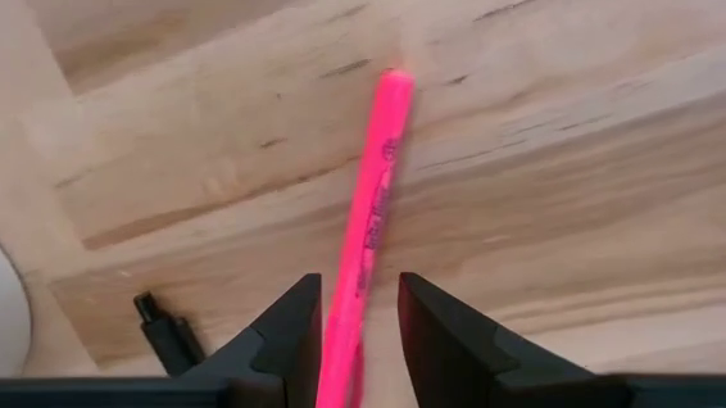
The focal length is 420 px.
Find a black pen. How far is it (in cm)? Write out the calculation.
Pixel: (167, 334)
Endpoints: (149, 341), (185, 319)
Size in the image = sqrt((185 - 149)^2 + (341 - 319)^2) = 42 px
Real size: about 1.4 cm
Depth = focal length * real size / size in the image = 420 * 1.4 / 42 = 14.0 cm
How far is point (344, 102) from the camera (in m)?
0.118
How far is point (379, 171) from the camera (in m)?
0.117
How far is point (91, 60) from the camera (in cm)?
12.1
